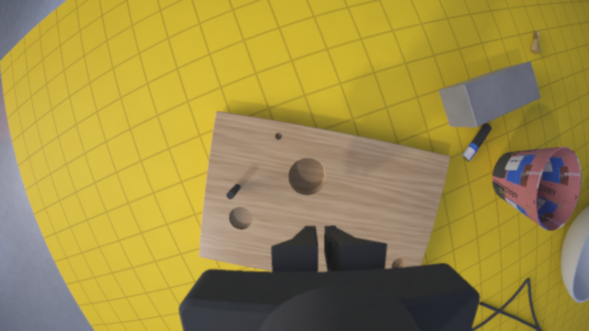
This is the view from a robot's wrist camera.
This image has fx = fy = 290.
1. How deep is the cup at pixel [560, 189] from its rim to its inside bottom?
74 millimetres
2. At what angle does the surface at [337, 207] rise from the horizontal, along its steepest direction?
0 degrees
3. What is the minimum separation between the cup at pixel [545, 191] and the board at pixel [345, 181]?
69 millimetres
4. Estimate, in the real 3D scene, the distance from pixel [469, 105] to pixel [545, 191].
147 millimetres
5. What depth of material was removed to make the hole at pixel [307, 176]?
15 millimetres
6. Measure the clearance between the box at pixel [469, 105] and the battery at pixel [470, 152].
9 millimetres
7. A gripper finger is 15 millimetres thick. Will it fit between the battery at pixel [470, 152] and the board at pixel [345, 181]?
Yes
